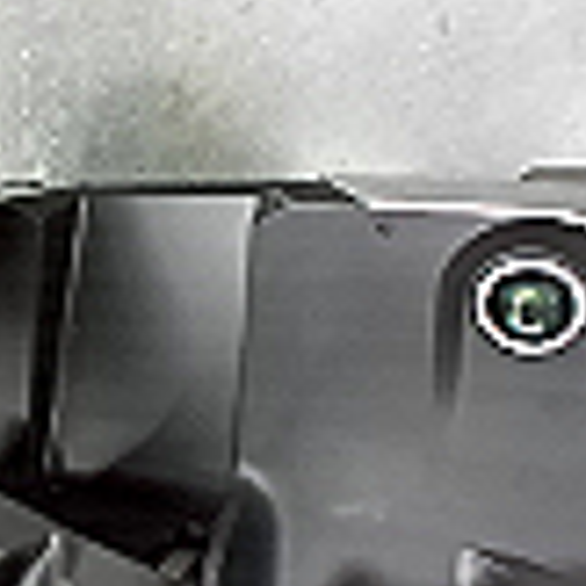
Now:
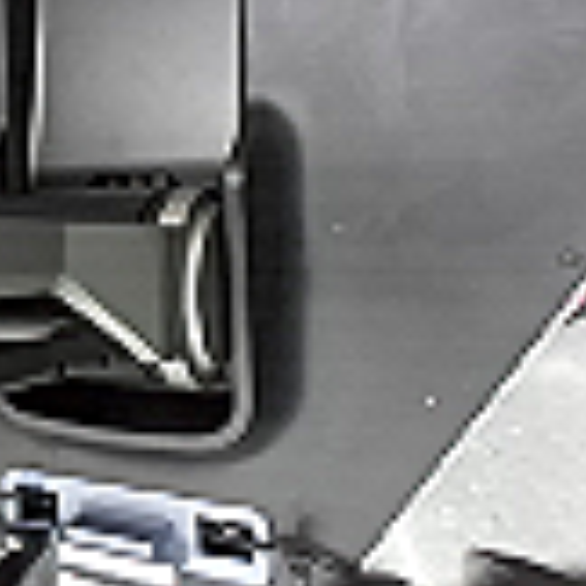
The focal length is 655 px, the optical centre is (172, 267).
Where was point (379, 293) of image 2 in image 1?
out of view
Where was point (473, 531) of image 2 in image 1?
out of view
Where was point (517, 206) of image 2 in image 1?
out of view
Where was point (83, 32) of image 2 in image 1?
[101, 343]
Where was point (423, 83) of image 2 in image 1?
[392, 510]
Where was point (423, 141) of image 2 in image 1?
[389, 564]
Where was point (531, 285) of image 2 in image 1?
out of view
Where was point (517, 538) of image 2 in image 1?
out of view
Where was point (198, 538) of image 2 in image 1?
out of view
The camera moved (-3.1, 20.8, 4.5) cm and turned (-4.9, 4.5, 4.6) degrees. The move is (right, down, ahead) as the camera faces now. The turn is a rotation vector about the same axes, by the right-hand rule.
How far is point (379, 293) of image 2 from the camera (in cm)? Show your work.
In image 1: out of view, so can't triangulate
Estimated depth: about 38.3 cm
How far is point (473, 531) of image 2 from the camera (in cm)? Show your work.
In image 1: out of view, so can't triangulate
Estimated depth: about 71.0 cm
